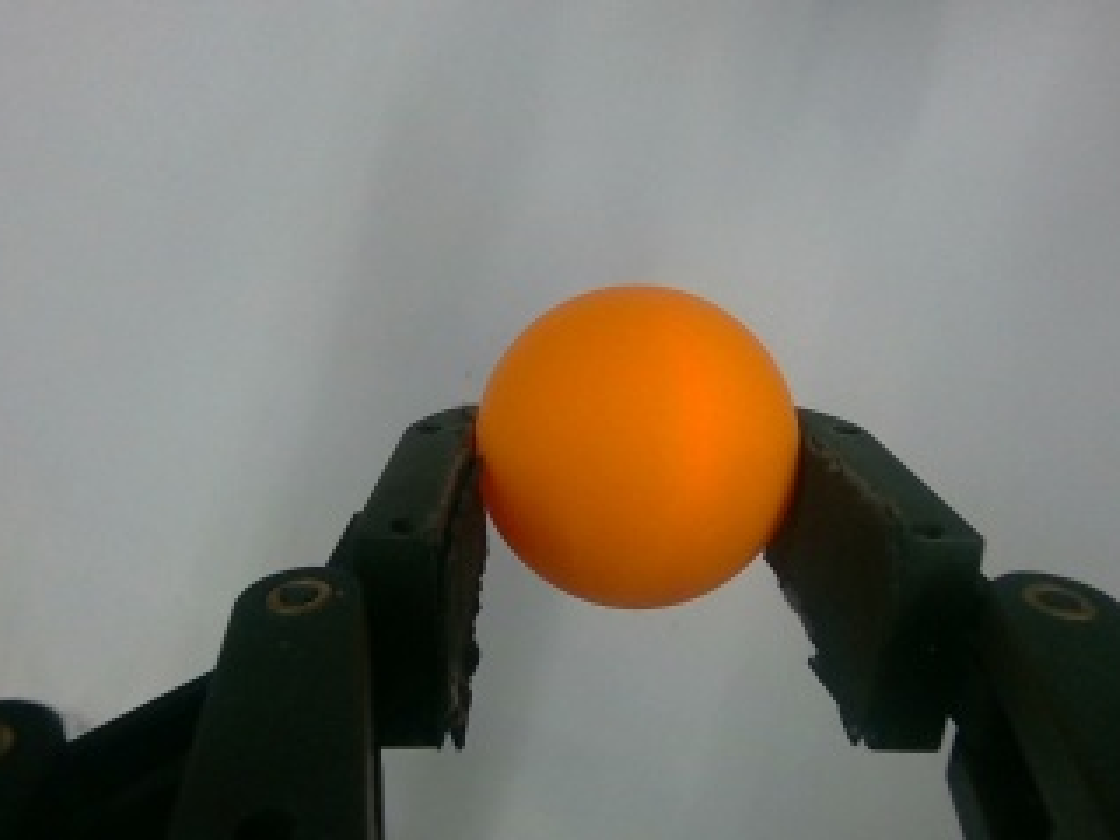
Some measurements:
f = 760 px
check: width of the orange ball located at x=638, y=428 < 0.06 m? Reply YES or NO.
YES.

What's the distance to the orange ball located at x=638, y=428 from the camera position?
7.4 cm.

